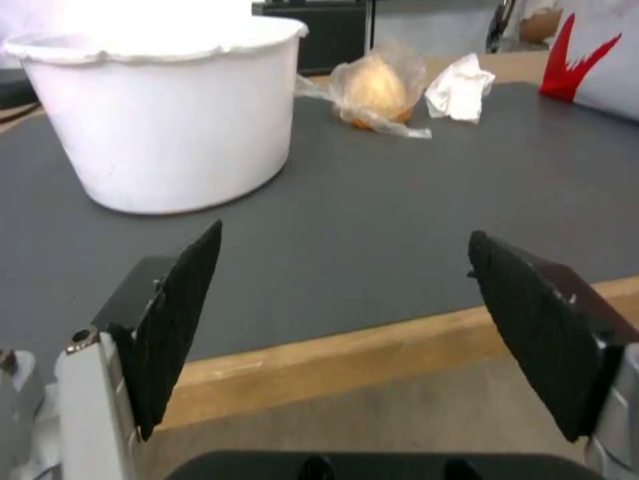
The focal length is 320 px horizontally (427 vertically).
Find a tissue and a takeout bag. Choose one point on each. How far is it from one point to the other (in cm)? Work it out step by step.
Tissue: pixel (453, 95), depth: about 39.6 cm
Takeout bag: pixel (593, 59), depth: about 40.5 cm
Offset across the image: about 18.6 cm
Depth offset = 40.5 - 39.6 = 0.9 cm
Straight-line distance = sqrt(offset across the image^2 + depth offset^2) = sqrt(18.6^2 + 0.9^2) = 18.6 cm
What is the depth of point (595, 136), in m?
0.364
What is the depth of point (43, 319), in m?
0.172
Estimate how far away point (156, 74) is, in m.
0.190
